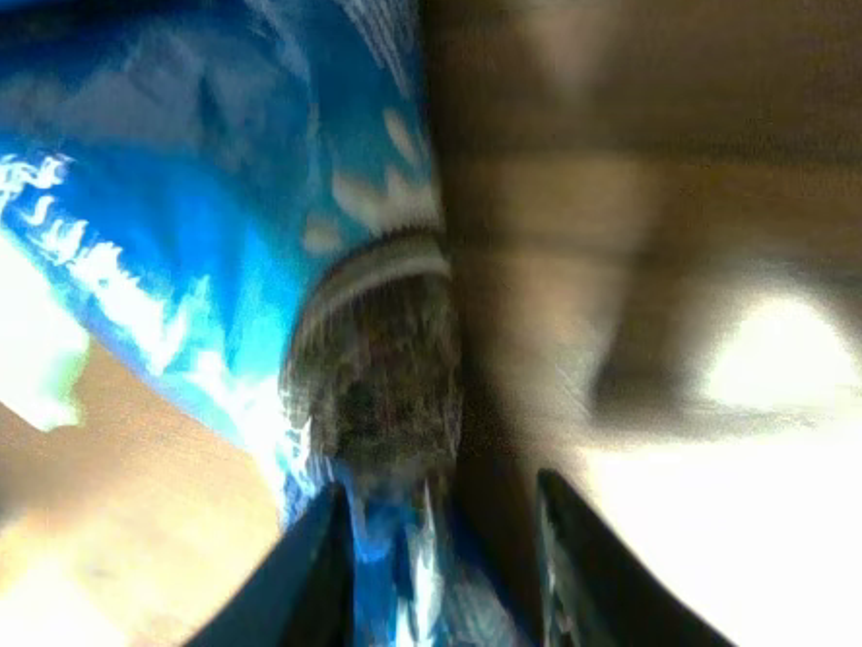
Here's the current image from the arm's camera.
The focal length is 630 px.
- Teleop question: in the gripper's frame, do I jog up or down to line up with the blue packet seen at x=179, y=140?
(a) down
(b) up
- b
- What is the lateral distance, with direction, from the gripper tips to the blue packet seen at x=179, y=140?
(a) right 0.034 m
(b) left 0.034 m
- b
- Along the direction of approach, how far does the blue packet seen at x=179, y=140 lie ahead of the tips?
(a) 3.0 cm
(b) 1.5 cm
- b
